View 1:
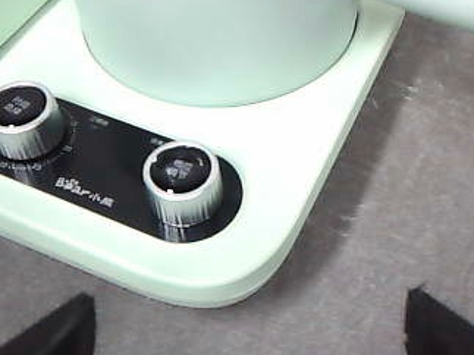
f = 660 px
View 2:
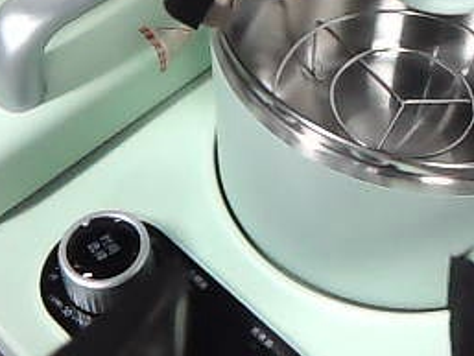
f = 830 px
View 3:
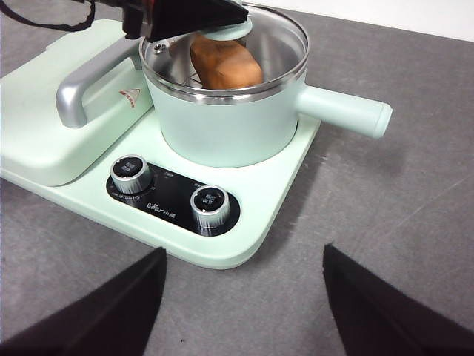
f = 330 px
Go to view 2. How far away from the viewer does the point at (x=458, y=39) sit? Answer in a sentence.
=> From the lens, the point at (x=458, y=39) is about 13.7 in away.
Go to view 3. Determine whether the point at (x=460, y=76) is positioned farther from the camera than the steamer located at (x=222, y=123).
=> yes
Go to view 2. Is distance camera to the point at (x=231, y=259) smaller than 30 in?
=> yes
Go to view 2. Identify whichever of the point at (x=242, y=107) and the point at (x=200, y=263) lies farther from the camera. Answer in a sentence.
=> Comparing how far the point at (x=242, y=107) and the point at (x=200, y=263) are from the camera, the farther is the point at (x=200, y=263).
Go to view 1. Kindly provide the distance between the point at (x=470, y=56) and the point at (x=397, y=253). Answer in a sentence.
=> The estimated distance from the point at (x=397, y=253) to the point at (x=470, y=56) is 6.3 in.
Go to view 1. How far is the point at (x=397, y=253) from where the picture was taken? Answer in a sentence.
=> The estimated depth of the point at (x=397, y=253) from the camera is 13.5 in.
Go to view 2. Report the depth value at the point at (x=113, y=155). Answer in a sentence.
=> Looking through the camera, the point at (x=113, y=155) is about 14.4 in away.
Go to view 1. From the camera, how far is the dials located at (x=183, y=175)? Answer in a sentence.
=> The scene depth at the dials located at (x=183, y=175) is 11.1 in.
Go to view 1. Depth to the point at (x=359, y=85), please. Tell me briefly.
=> The scene depth at the point at (x=359, y=85) is 13.4 in.
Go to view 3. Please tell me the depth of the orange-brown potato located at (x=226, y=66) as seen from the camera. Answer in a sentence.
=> The distance from the camera to the orange-brown potato located at (x=226, y=66) comes out to 12.2 in.
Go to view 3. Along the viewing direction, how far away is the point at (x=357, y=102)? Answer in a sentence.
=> Looking through the camera, the point at (x=357, y=102) is about 11.6 in away.
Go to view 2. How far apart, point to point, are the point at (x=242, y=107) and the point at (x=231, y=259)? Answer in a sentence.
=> Measured in 3D, the distance from the point at (x=242, y=107) to the point at (x=231, y=259) is 3.1 in.
